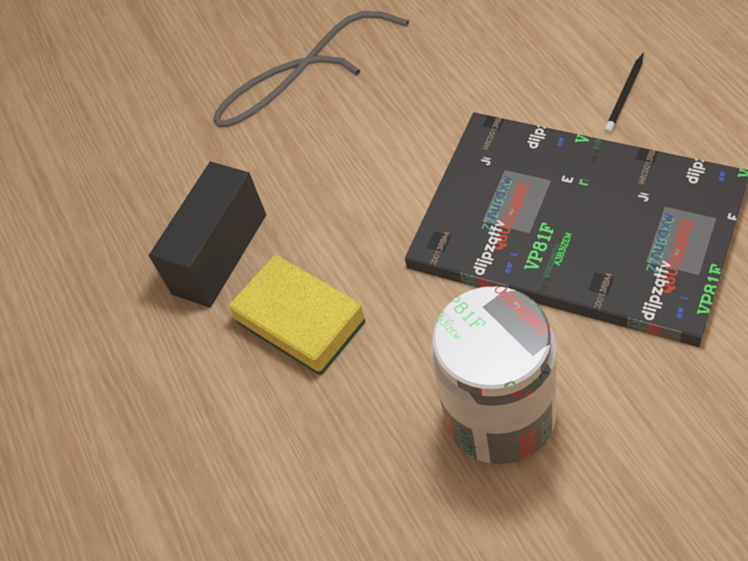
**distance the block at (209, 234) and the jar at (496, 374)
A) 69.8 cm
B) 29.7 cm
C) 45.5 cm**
B) 29.7 cm

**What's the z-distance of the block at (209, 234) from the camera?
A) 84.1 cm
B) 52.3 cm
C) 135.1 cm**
A) 84.1 cm

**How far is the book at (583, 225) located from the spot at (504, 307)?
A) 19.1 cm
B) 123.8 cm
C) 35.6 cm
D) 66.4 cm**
A) 19.1 cm

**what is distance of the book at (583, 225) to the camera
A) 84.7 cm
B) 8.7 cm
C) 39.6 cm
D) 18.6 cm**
A) 84.7 cm

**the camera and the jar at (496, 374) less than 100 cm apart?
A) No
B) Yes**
B) Yes

